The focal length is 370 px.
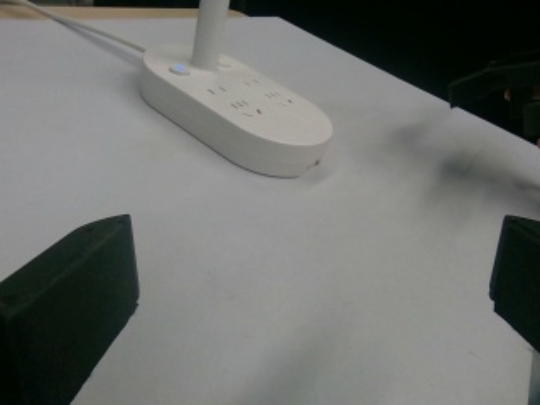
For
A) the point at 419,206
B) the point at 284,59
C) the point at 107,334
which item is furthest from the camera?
the point at 284,59

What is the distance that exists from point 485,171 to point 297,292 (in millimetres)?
307

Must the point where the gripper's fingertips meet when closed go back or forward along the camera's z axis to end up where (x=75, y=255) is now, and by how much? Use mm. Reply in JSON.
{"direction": "back", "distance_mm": 45}

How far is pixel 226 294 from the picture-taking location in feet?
0.616

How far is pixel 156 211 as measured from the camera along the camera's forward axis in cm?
21.8

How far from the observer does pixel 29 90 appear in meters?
0.275

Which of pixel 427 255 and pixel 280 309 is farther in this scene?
pixel 427 255

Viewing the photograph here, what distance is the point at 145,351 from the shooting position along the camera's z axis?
6.13 inches

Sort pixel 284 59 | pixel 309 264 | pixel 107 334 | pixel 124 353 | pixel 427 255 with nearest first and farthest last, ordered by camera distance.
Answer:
pixel 107 334
pixel 124 353
pixel 309 264
pixel 427 255
pixel 284 59

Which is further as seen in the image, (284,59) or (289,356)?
(284,59)

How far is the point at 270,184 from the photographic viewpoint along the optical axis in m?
0.269

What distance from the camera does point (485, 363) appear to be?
19.8 cm

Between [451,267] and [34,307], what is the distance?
25.8 centimetres

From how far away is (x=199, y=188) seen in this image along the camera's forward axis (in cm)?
24.4

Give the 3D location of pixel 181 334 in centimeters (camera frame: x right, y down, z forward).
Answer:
(-4.0, 5.9, 16.5)

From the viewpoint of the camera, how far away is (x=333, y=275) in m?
0.218

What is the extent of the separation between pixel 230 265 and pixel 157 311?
47 mm

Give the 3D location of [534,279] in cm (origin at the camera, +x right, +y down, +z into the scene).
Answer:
(5.4, 1.6, 7.3)

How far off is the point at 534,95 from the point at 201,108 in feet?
0.998

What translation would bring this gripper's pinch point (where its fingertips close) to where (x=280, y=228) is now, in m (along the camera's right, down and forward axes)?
(-0.006, 0.009, 0.124)

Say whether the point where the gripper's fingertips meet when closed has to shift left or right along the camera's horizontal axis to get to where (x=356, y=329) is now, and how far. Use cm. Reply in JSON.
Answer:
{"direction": "right", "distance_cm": 3.3}

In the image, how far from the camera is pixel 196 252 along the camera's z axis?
0.203m

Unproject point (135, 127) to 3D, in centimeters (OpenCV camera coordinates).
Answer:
(-10.0, -5.6, 27.6)

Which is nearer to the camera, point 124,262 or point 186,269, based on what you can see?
point 124,262

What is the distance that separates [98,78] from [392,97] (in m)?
0.365

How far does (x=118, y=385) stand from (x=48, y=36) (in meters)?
0.344

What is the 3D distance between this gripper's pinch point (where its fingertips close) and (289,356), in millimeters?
87
